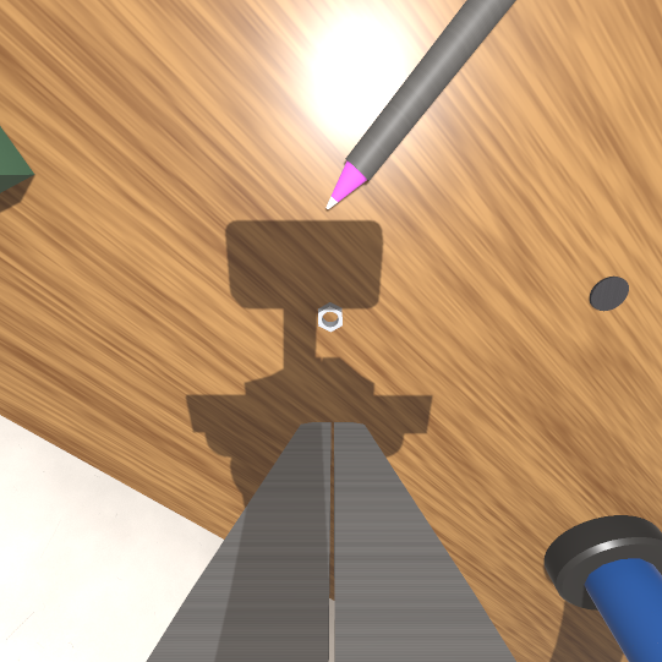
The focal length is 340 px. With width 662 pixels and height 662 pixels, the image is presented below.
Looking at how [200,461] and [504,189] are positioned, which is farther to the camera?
[200,461]

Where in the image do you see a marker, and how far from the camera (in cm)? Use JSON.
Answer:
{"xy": [423, 86], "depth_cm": 13.2}

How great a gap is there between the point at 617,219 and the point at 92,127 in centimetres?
24.6

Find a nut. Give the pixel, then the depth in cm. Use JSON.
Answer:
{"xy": [324, 322], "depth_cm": 18.6}

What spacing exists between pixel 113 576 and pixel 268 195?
265 millimetres

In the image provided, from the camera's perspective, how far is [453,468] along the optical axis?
23.6 centimetres

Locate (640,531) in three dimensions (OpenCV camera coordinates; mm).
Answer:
(222, 144, 243)

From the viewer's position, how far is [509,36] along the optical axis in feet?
0.446

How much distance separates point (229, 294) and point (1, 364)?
146 millimetres

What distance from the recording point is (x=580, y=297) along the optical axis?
0.597 ft

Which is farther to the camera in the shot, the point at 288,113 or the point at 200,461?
the point at 200,461

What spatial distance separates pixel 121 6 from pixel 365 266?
142 millimetres

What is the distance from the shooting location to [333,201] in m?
0.155

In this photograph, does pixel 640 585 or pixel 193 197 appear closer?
pixel 193 197

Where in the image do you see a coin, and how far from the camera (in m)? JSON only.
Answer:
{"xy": [608, 293], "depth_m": 0.179}

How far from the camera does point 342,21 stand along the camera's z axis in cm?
13.5

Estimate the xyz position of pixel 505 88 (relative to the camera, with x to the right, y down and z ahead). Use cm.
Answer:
(7.3, -10.2, 14.3)

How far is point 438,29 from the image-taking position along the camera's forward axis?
135 millimetres

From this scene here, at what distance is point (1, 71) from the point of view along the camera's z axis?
144 mm

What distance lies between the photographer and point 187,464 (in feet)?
0.777
